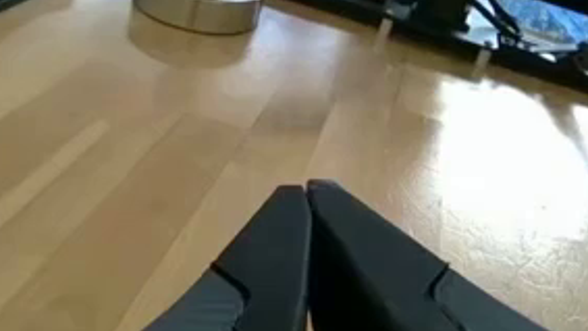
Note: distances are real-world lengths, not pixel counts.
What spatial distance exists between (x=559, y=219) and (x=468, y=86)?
0.692 ft

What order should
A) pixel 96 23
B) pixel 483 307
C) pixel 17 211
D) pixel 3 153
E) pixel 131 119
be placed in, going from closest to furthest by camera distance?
pixel 483 307, pixel 17 211, pixel 3 153, pixel 131 119, pixel 96 23

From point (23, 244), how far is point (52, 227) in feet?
0.064

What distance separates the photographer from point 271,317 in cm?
6.5

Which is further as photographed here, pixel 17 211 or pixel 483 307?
pixel 17 211

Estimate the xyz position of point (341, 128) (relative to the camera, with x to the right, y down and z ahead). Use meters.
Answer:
(0.035, -0.030, 0.528)

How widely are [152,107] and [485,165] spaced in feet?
0.843

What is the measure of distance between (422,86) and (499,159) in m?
0.120

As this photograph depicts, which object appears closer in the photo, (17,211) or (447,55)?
(17,211)

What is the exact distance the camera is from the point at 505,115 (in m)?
0.634

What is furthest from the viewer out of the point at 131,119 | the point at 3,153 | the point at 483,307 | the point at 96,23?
the point at 96,23

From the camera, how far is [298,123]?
51.7cm

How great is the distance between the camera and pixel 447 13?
0.738 metres

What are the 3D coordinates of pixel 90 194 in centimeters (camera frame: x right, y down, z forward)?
(-11.6, 1.6, 37.7)

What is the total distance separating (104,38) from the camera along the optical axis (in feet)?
1.825

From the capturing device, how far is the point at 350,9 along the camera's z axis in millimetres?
765

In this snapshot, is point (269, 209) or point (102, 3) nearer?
point (269, 209)

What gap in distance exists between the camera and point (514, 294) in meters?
0.408

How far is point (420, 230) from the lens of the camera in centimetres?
43.9

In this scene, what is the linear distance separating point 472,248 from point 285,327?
390 millimetres

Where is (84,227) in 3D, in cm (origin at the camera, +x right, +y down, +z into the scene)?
(-11.2, 3.3, 35.4)

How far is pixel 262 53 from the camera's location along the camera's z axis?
0.617 meters

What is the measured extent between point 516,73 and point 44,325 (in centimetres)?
58.8
